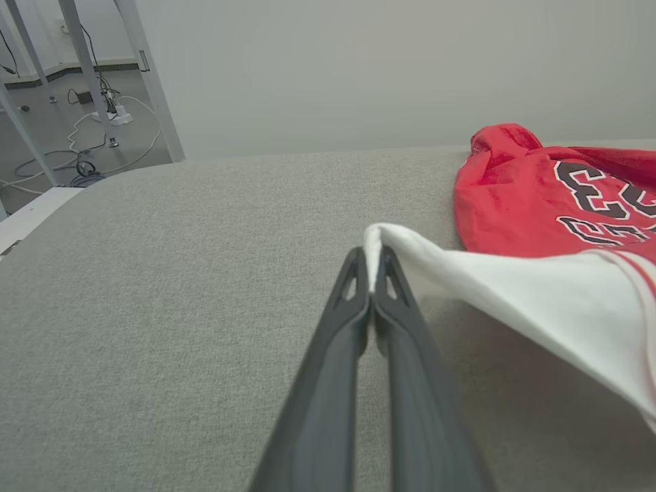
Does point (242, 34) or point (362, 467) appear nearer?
point (362, 467)

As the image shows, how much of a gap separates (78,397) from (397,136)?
0.647 m

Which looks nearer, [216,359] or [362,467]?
[362,467]

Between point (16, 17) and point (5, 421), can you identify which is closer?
point (5, 421)

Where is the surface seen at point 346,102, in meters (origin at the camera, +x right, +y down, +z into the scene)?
(0.035, -0.280, 0.641)

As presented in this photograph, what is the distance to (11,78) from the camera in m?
2.236

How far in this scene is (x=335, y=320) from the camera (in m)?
0.077

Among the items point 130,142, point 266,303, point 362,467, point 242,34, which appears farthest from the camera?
point 130,142

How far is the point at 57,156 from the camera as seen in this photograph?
1.410m

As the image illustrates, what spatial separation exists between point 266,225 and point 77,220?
0.699 feet

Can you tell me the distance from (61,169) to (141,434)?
149.1cm

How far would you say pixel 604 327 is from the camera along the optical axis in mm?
105

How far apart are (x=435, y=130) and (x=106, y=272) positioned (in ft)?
2.048

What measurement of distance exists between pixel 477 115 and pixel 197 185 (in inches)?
22.30

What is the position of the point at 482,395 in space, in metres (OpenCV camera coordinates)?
(0.088, 0.086, 0.184)

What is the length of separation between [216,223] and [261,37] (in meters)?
0.420

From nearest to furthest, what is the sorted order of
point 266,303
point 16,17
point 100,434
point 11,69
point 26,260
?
point 100,434
point 266,303
point 26,260
point 16,17
point 11,69

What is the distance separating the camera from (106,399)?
0.661ft

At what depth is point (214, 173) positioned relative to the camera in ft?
1.349

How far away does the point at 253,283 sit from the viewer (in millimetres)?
258

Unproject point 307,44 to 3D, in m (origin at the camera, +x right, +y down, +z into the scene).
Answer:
(-0.037, -0.354, 0.575)

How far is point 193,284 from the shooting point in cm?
26.3

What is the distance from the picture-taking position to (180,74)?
0.611 metres
